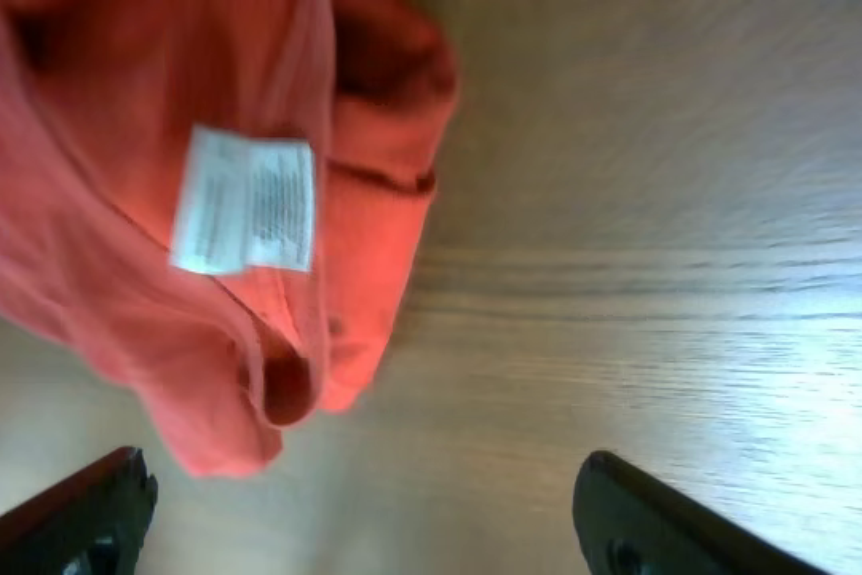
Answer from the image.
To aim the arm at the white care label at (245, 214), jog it 3 cm left and 3 cm up.
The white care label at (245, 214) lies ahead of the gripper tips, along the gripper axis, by 6 cm.
